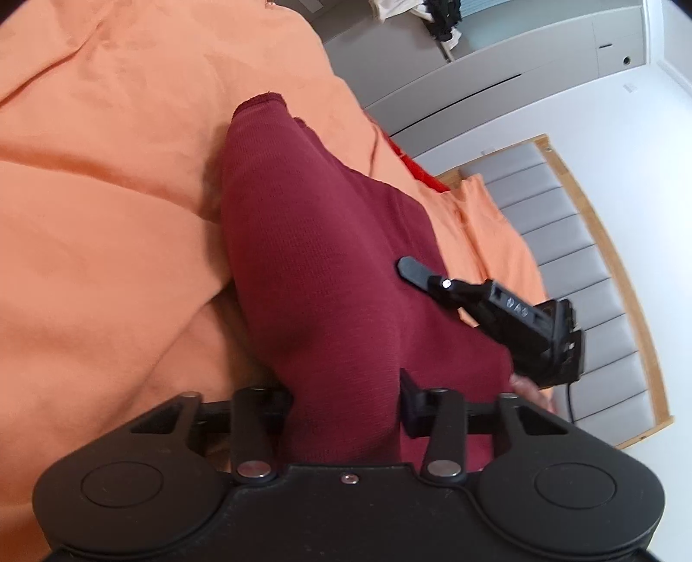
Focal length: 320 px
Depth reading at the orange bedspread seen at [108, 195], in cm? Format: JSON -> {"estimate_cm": 10.0}
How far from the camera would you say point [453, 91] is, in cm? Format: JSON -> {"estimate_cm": 166.5}
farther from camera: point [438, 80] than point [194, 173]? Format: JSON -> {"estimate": true}
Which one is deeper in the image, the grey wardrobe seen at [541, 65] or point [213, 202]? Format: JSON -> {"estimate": "grey wardrobe seen at [541, 65]"}
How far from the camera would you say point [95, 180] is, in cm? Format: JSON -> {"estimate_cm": 9.6}
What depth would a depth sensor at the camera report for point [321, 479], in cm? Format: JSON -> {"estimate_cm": 6.1}
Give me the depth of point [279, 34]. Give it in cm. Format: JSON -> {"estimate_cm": 27.3}
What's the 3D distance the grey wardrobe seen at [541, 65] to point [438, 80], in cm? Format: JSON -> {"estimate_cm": 76.0}
